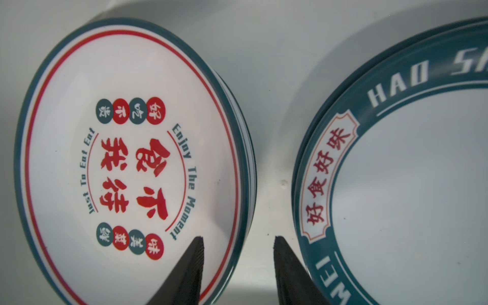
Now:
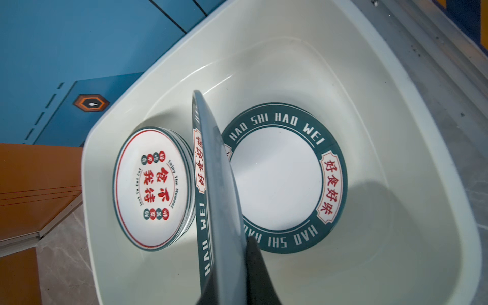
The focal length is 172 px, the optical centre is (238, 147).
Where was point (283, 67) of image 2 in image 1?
out of view
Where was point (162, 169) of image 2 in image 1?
[154, 144]
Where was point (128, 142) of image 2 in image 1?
[62, 54]
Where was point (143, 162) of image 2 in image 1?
[102, 117]
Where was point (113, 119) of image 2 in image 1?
out of view
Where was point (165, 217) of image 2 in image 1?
[154, 254]
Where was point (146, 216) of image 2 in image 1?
[102, 240]
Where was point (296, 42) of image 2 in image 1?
out of view
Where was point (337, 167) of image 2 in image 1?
out of view
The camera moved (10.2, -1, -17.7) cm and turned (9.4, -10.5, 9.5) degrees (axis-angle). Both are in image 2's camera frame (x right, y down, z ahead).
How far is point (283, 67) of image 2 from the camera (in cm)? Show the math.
Match in image 1: out of view, so can't triangulate
Estimated depth ~ 24.5 cm
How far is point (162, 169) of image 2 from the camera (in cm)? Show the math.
Match in image 1: (154, 144)
Lens distortion: small
With the camera's turn undone = (154, 144) rotated by (-9.4, 10.5, -9.5) degrees = (192, 182)
Disparity in x = 192 - 162 = 30 px
Pixels from centre = 192 - 238 = -46 px
Depth = (focal length * move right - pixels from centre * move ahead) / disparity = (172 * 10.2 - (-46) * (-17.7)) / 30 = (1754.4 - 814.2) / 30 = 940.2 / 30 = 31.3 cm
